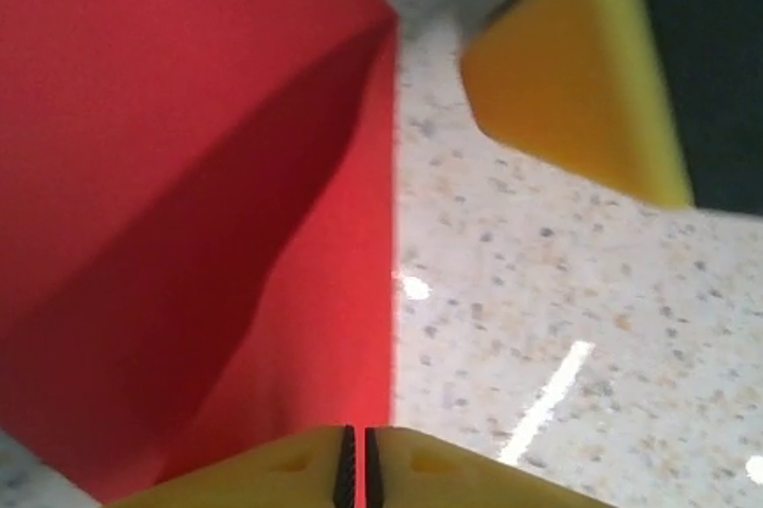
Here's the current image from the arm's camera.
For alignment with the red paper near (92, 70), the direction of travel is left.
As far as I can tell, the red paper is 108 mm from the camera.
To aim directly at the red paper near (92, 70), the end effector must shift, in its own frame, up.
